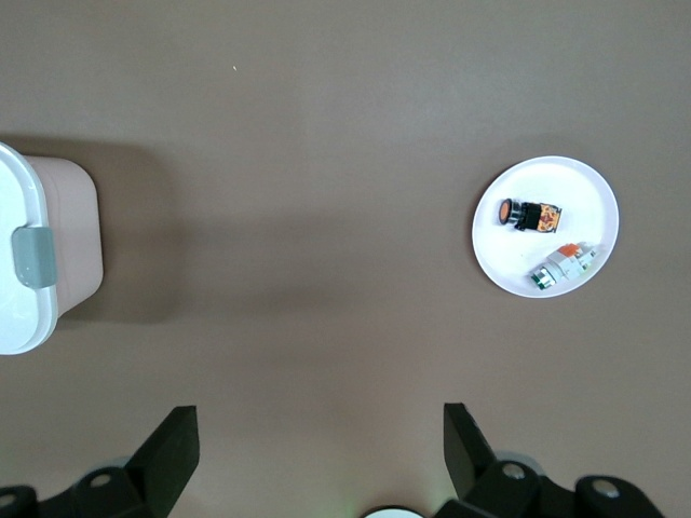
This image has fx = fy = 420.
Question: How far should I advance the hand so its fingertips are level with the white lidded box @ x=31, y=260? Measure in centimeters. Answer in a sentence.
Answer: Along where the gripper points, the separation between its tips and the white lidded box is 27.8cm.

Question: sideways + vertical offset from gripper axis to the orange switch
Measure in centimeters. Answer in a sentence.
Answer: To line the gripper up with the orange switch, it should move 23.6cm to the right and 7.6cm up.

Question: Camera view: the white lidded box left or right of the gripper? Answer in a sentence.
Answer: In the photo, the white lidded box is found to the left of the gripper.

Question: How far ahead of your fingertips is the orange switch, counting only the way the gripper faces? Measure in centimeters. Answer in a sentence.
Answer: The orange switch lies ahead of the gripper tips, along the gripper axis, by 36.5cm.

